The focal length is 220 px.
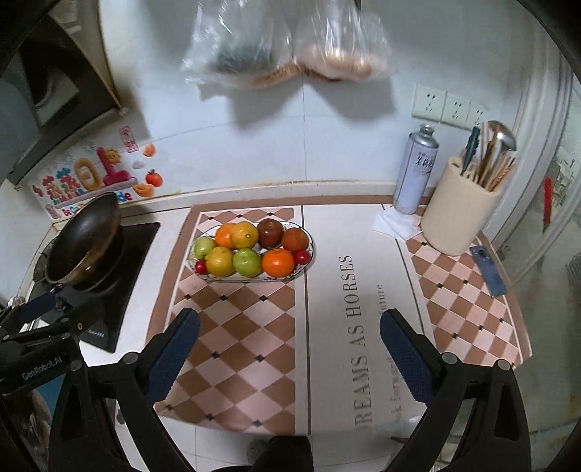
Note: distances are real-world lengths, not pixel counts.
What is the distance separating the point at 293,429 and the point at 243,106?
0.638m

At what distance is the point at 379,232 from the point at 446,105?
39.2 cm

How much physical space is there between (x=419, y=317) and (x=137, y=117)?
799 millimetres

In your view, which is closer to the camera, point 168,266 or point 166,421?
point 166,421

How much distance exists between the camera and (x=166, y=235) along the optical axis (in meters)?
0.569

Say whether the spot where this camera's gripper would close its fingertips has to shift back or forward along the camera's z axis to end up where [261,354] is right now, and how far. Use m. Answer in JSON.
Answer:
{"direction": "forward", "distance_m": 0.232}

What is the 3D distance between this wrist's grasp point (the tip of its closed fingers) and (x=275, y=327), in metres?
0.289

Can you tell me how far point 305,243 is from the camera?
458mm

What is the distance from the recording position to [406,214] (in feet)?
1.820

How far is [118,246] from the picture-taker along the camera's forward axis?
0.458 metres

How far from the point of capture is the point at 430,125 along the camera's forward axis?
430mm

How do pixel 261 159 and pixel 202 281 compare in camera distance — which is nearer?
pixel 202 281

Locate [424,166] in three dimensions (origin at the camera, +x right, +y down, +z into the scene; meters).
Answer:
(0.320, -0.189, 0.438)

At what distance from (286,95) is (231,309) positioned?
18.33 inches

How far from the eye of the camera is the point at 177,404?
0.295 m

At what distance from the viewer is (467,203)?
13.85 inches

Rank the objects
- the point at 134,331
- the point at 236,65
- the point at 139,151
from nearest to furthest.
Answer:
1. the point at 236,65
2. the point at 134,331
3. the point at 139,151

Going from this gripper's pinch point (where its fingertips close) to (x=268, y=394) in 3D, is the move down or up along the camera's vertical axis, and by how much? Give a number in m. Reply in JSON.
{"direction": "down", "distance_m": 0.210}

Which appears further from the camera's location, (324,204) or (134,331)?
(324,204)

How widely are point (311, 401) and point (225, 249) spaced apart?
1.060ft

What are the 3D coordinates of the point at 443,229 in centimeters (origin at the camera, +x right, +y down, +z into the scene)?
(36.0, -4.0, 43.6)

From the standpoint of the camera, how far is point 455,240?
423 mm

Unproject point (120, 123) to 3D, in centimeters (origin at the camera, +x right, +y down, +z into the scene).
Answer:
(-45.1, -32.9, 40.3)

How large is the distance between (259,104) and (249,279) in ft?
1.260

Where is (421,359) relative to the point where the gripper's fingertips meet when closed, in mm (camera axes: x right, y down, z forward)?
(50, 8, -60)

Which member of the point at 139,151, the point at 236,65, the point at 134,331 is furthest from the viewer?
the point at 139,151

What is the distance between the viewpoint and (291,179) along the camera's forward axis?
592mm
